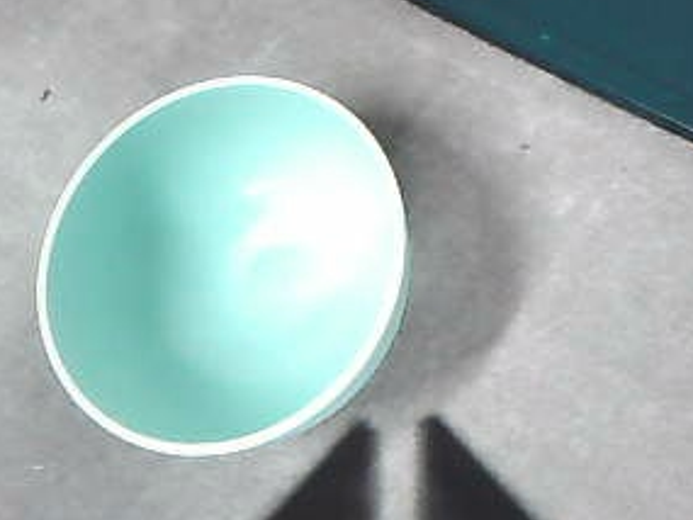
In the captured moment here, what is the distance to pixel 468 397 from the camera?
35.5 cm

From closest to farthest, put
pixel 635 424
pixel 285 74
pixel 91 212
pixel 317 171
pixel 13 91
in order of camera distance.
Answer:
pixel 635 424, pixel 91 212, pixel 317 171, pixel 285 74, pixel 13 91

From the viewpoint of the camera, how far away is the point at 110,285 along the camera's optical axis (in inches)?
14.40

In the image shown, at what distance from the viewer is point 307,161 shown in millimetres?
378

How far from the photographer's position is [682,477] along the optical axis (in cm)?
32.7

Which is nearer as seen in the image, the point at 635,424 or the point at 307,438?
the point at 635,424

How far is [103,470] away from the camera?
388 millimetres

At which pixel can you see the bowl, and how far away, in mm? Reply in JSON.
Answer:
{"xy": [224, 263], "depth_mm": 390}

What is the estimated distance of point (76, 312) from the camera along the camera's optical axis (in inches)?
13.97

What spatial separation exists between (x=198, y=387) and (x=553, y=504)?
0.397 feet

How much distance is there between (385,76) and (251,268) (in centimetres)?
8.6

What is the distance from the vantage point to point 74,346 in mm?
351

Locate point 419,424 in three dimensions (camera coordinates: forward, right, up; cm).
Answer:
(35.6, 2.4, -5.3)

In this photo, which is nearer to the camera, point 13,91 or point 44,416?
point 44,416

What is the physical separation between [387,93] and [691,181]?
11.3 centimetres

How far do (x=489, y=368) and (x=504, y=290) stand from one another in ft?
0.086

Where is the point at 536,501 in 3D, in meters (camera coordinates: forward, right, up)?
(0.338, 0.058, -0.074)

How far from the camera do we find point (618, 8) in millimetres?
375
